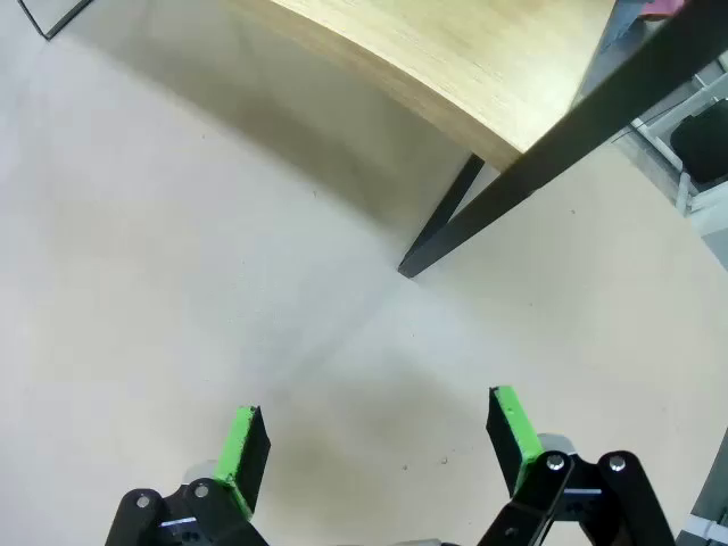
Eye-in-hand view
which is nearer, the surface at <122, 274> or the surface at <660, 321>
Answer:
The surface at <122, 274> sits closer.
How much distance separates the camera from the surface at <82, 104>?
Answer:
Somewhere near 253 millimeters.
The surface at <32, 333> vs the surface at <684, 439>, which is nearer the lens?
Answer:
Closer: the surface at <32, 333>
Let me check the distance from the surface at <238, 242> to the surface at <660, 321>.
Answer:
It's about 346 millimeters.
